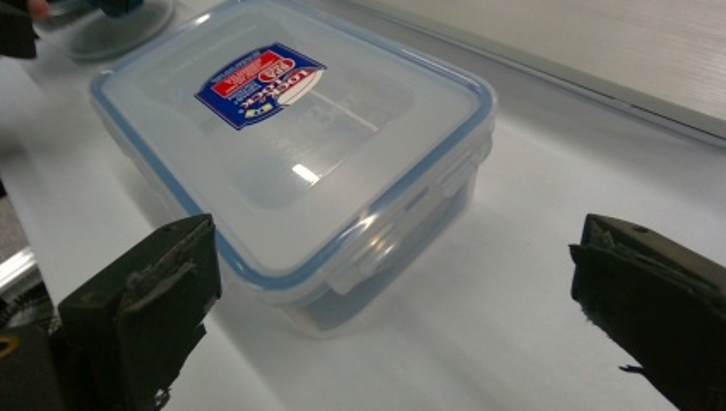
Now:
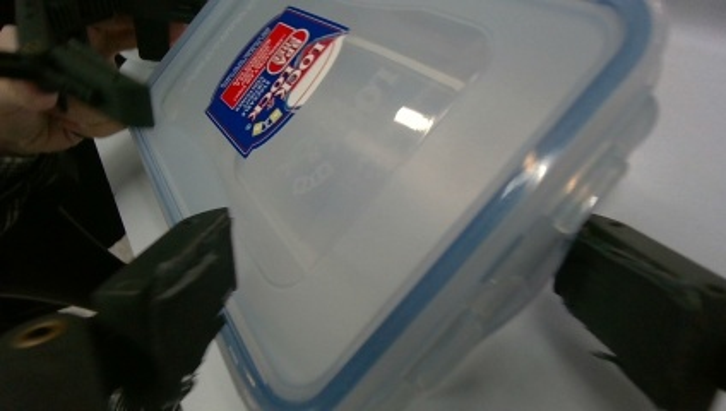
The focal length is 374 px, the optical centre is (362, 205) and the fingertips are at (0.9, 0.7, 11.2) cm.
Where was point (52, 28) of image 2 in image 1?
out of view
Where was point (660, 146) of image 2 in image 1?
[495, 178]
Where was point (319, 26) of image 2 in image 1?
[303, 60]
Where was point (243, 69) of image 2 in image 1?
[235, 73]
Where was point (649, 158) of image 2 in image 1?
[488, 183]
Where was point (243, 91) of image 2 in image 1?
[235, 88]
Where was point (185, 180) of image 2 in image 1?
[165, 144]
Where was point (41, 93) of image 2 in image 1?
out of view
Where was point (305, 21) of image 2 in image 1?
[291, 55]
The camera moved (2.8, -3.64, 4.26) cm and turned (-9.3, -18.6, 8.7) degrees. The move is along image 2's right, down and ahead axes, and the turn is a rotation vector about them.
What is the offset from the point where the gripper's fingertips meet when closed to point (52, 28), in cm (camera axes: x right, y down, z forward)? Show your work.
Match in image 1: out of view, so can't triangulate
Estimated depth ≈ 17.9 cm
Right of the camera ≈ -15.0 cm
Down from the camera ≈ -8.6 cm
Offset = (right, down, depth) − fingertips = (-15.0, -8.6, 17.9) − (0.9, 0.7, 11.2) = (-15.9, -9.3, 6.7) cm
If I closed now, would that point be between the fingertips? no
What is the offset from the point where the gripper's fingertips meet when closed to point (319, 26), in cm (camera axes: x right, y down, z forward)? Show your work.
Match in image 1: (303, 60)
Lens distortion: small
Without the rotation = (303, 60) rotated by (9.3, 18.6, -8.7) degrees = (398, -12)
Parallax in x = 398 − 319 = 79 px
Pixels from centre = 398 − 362 = 36 px
Depth = (focal length × move right − pixels from centre × move ahead) ÷ parallax = (374 × 2.8 − 36 × 4.26) ÷ 79 = (1047.2 − 153.36) ÷ 79 = 893.84 ÷ 79 = 11.3 cm
Right of the camera = (x − centre x) × depth ÷ focal length = (319 − 362) × 11.3 ÷ 374 = -1.3 cm
Down from the camera = (y − centre y) × depth ÷ focal length = (26 − 205) × 11.3 ÷ 374 = -5.4 cm
Offset = (right, down, depth) − fingertips = (-1.3, -5.4, 11.3) − (0.9, 0.7, 11.2) = (-2.2, -6.1, 0.1) cm
If I closed now, would that point be between the fingertips? no
